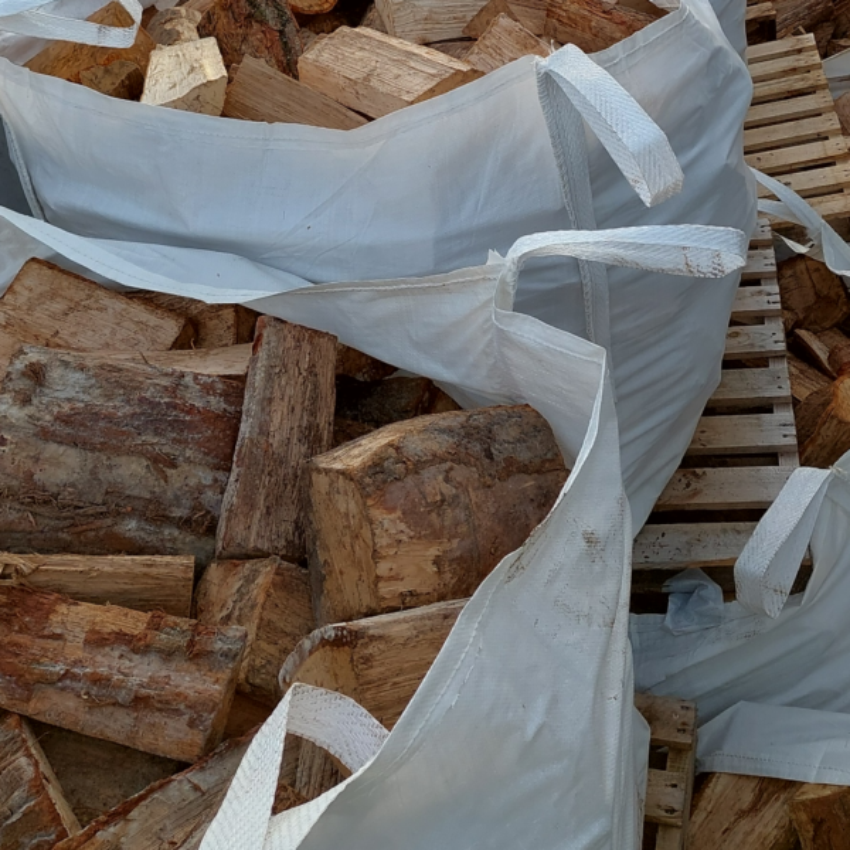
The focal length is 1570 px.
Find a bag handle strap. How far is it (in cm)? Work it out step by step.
Position in the image: (632, 252)
Edge pixels: (505, 261), (745, 244)
Size in pixels = √((745 − 505)² + (261 − 244)²) = 241 px
Real size ≈ 21.1 cm
Depth = focal length × real size ÷ size in pixels = 1570 × 21.1 ÷ 241 = 137.5 cm
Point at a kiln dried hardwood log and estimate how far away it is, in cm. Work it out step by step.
Position in the image: (427, 509)
Edge pixels: (313, 574), (551, 435)
Size in pixels = √((551 − 313)² + (574 − 435)²) = 276 px
Real size ≈ 26.2 cm
Depth = focal length × real size ÷ size in pixels = 1570 × 26.2 ÷ 276 = 149.0 cm
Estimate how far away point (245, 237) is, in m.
1.732
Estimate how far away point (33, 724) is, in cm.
150.2
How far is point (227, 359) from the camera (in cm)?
174.1
